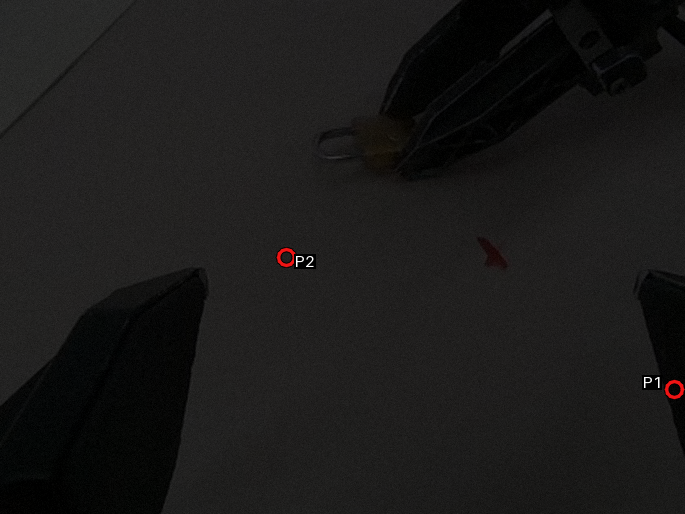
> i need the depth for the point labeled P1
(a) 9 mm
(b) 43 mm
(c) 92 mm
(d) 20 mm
c
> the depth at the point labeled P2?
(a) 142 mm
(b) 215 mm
b
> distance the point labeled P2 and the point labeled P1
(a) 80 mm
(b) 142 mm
b
